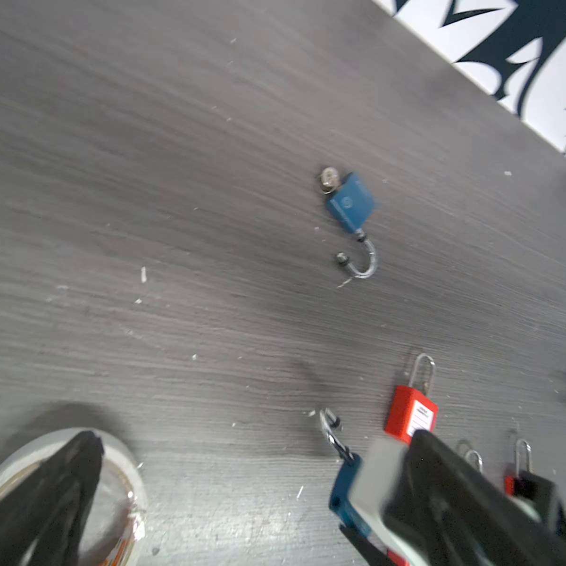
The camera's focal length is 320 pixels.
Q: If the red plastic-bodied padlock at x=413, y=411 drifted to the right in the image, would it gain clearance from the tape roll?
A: yes
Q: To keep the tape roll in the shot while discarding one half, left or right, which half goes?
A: right
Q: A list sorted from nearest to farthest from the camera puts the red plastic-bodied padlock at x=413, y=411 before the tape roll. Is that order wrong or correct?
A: wrong
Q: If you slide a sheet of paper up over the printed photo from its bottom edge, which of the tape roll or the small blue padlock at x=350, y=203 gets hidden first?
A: the tape roll
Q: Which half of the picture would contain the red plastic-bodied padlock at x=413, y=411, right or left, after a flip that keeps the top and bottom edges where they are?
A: left
